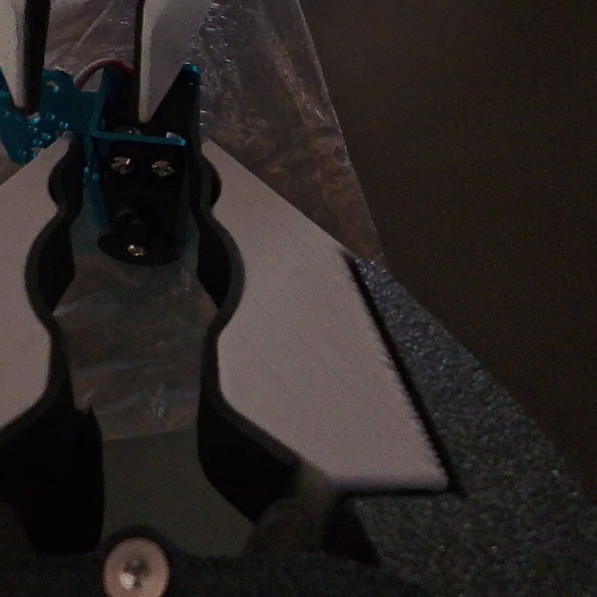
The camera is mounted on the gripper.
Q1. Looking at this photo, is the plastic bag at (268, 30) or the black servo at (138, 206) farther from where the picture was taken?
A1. The plastic bag.

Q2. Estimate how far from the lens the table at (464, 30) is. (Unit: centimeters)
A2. About 23.8 centimeters.

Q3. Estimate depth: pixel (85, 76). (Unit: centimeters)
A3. About 20.2 centimeters.

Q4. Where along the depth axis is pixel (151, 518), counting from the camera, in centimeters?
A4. About 16.0 centimeters.

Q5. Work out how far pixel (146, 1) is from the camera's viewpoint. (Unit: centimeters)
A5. About 11.4 centimeters.

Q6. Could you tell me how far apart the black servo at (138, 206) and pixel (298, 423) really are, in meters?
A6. About 0.082 meters.

